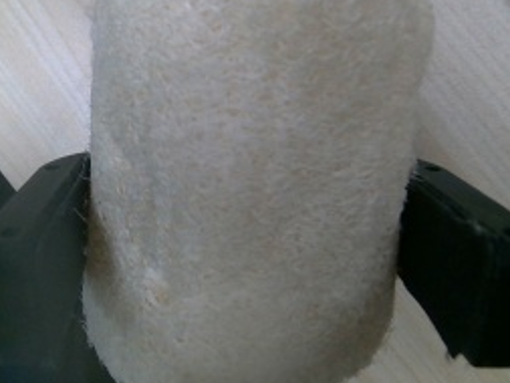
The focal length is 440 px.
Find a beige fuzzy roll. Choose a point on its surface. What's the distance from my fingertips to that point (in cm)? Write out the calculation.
Where the fingertips would meet: pixel (231, 188), depth ~ 11.2 cm
Beige fuzzy roll: pixel (255, 156), depth ~ 6.6 cm
Ahead = object depth - fingertip depth = 6.6 - 11.2 = -4.6 cm
Right of the fingertips ~ 0.0 cm
Down from the fingertips ~ -0.8 cm
Straight-line distance = sqrt(ahead**2 + right**2 + down**2) = sqrt((-4.6)**2 + 0.0**2 + (-0.8)**2) = 4.7 cm
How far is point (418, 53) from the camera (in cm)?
6.8
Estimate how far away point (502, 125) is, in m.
0.116
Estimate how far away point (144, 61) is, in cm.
6.6
